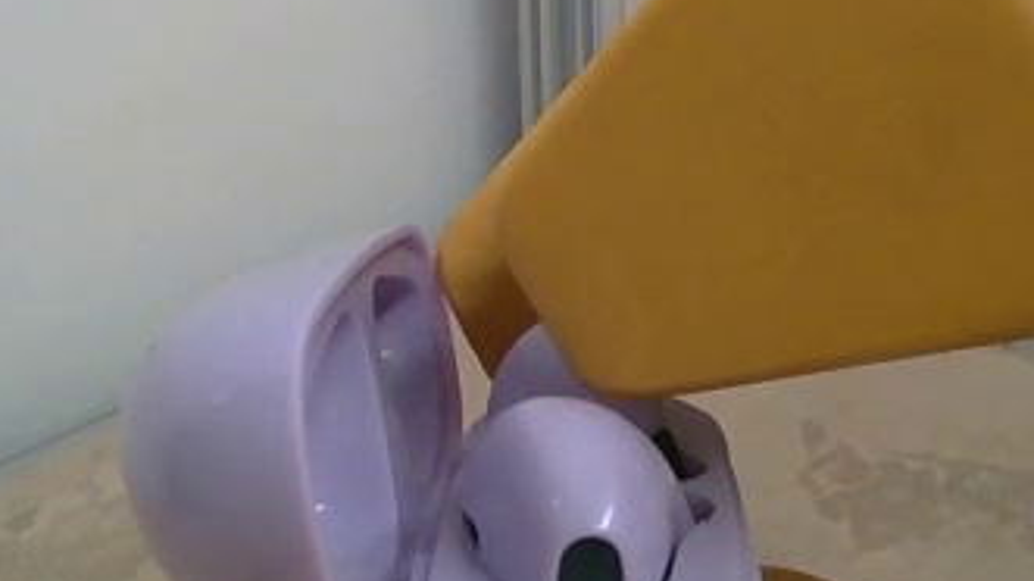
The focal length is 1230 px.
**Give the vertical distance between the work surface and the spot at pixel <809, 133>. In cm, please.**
31.3

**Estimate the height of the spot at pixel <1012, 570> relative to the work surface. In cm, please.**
0.0

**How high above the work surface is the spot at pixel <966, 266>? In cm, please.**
30.7

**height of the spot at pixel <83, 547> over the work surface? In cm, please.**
0.0

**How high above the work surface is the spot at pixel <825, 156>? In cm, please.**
31.2

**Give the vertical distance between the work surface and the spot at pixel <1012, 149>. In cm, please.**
31.4

